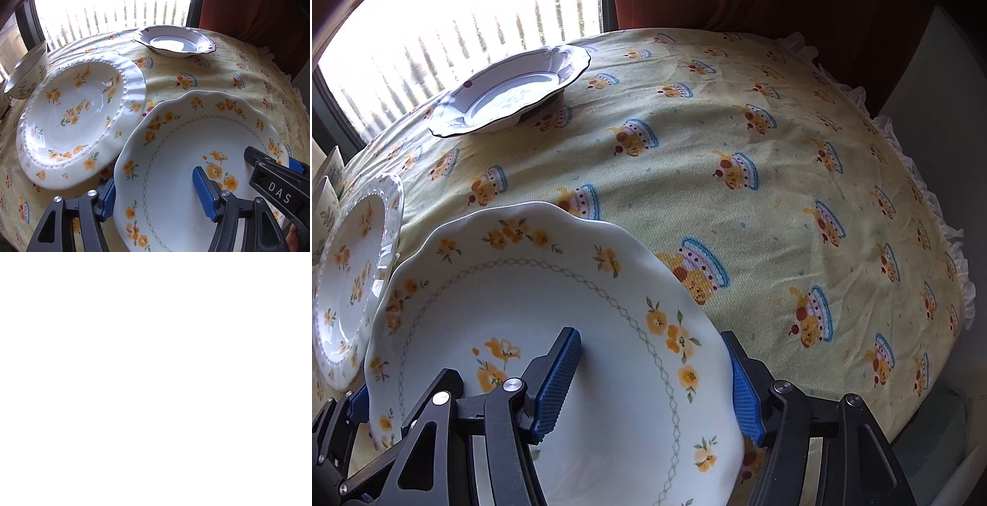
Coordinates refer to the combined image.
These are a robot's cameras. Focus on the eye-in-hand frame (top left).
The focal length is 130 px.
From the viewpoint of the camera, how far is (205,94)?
12.9cm

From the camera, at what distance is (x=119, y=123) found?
0.362 ft

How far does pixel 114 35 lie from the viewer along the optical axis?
0.277 meters

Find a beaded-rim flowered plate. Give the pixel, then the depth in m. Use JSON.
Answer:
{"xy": [81, 122], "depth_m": 0.140}

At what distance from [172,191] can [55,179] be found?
4.36 inches

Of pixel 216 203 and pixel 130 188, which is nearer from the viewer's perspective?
pixel 216 203

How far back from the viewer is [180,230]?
0.087 metres

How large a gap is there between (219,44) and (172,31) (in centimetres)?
14.8

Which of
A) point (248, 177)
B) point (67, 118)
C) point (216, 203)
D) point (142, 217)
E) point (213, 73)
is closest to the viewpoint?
point (216, 203)

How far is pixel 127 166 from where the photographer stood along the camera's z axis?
94mm

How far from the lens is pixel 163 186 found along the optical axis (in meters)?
0.106

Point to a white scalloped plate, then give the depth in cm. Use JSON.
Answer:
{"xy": [178, 156], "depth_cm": 12.2}

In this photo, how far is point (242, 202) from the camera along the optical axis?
60mm

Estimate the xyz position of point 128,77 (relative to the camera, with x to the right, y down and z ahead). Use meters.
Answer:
(-0.031, -0.058, 0.141)

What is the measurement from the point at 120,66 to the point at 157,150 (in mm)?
120

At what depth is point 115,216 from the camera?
0.072 m

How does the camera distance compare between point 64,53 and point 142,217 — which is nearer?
point 142,217

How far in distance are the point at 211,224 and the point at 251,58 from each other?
456 millimetres

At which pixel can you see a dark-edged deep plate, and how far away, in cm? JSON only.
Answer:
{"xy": [173, 42], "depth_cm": 24.7}

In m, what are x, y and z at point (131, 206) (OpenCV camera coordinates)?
(-0.019, 0.062, 0.083)
